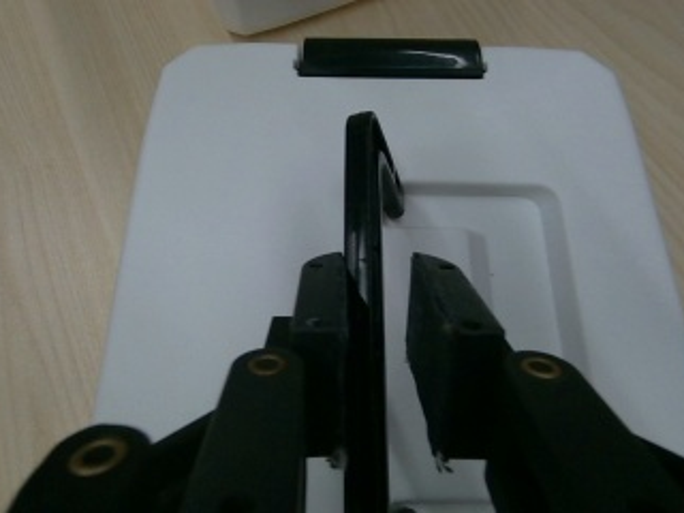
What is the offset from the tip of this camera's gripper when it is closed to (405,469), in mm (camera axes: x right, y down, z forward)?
(11, 51, 13)

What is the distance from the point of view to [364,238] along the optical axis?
91 millimetres

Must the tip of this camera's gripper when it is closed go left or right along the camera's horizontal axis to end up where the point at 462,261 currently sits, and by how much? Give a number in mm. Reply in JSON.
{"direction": "right", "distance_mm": 33}

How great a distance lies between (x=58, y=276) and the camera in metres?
0.168

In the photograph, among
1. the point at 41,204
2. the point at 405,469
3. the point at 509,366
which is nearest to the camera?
the point at 509,366

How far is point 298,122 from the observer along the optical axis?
6.38 inches

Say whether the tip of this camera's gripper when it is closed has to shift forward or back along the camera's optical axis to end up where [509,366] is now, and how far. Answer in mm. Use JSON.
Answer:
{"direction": "back", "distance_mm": 44}

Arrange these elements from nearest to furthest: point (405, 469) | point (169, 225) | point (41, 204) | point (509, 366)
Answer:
point (509, 366), point (405, 469), point (169, 225), point (41, 204)

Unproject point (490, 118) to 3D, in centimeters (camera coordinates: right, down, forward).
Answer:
(5.3, -4.9, 16.6)

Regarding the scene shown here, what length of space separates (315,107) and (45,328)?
0.405 ft

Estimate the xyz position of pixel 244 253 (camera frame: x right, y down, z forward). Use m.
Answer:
(-0.031, -0.001, 0.145)

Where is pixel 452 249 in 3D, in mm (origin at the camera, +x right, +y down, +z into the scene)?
(36, -2, 154)

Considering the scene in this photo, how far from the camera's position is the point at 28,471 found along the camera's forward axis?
145 mm

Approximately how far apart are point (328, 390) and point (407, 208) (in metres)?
0.095

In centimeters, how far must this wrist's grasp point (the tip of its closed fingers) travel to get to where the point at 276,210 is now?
5.1

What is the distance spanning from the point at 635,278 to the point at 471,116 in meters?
0.076

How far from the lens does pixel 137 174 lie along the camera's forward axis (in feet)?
0.507

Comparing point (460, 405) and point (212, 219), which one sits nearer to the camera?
point (460, 405)

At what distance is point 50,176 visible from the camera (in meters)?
0.182

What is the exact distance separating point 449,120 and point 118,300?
0.410 feet

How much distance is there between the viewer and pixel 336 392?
7.3 centimetres

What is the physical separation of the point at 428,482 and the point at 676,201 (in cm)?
15.6

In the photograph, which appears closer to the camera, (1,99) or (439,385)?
(439,385)

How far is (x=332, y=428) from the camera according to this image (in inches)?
2.94

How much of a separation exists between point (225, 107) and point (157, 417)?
0.344 feet

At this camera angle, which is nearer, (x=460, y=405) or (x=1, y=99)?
(x=460, y=405)

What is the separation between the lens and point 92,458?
5.6cm
